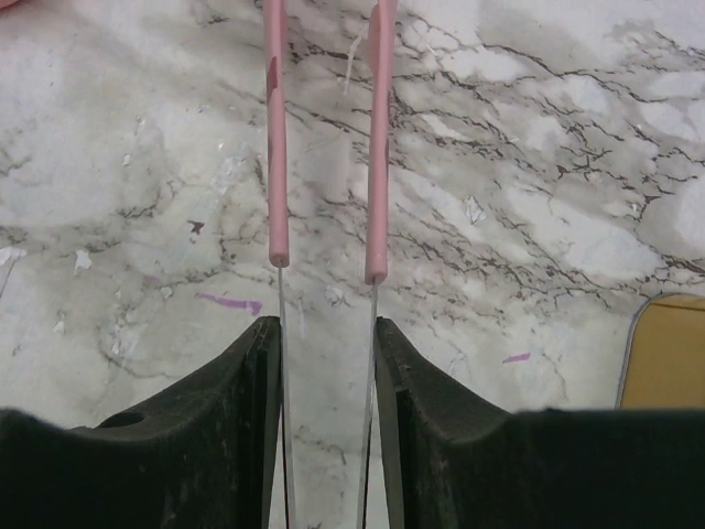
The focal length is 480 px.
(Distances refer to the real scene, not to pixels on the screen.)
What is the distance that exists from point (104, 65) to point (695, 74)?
0.253 metres

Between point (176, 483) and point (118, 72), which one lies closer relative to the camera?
point (176, 483)

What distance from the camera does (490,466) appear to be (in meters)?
0.038

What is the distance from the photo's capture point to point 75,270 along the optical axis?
7.37 inches

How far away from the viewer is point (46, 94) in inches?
7.33

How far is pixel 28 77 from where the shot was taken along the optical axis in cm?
18.5

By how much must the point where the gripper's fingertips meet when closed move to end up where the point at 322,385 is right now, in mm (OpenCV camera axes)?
(-5, 30, 47)

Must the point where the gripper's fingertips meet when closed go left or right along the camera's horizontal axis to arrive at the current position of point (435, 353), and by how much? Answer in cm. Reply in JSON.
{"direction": "right", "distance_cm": 4.2}

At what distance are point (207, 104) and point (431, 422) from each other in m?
0.167

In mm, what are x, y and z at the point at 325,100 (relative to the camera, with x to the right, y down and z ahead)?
(-11, -67, 197)

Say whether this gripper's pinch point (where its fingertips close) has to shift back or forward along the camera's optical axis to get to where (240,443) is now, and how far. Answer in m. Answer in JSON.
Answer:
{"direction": "back", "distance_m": 0.063}

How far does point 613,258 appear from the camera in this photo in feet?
0.684

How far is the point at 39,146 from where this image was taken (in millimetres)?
186

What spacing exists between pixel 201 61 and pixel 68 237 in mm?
88

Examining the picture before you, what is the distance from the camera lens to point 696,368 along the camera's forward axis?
0.172 m

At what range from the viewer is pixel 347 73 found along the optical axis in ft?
0.648

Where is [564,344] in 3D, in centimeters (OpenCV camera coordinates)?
(9.1, 3.4, 20.6)

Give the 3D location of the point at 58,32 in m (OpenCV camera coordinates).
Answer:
(-0.117, -0.092, 0.187)

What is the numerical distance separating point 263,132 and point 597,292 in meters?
0.157

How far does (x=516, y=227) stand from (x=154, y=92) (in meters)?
0.159

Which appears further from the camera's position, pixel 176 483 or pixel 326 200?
pixel 326 200

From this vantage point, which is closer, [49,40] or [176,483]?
[176,483]

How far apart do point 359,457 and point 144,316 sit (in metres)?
0.105

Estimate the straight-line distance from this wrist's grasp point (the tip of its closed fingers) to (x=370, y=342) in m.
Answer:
0.053

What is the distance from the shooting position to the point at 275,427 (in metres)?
0.125
